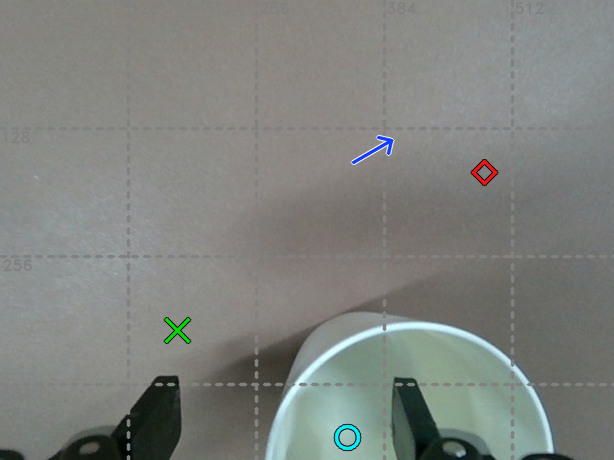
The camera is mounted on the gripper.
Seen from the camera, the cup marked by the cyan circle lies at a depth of 202 mm.
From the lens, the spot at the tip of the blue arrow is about 207 mm away.
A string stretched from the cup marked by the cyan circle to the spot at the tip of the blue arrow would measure 130 mm.
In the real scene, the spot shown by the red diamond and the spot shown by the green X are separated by 151 mm, point to point.
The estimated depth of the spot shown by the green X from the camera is 201 mm.
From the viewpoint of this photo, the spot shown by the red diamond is 210 mm away.
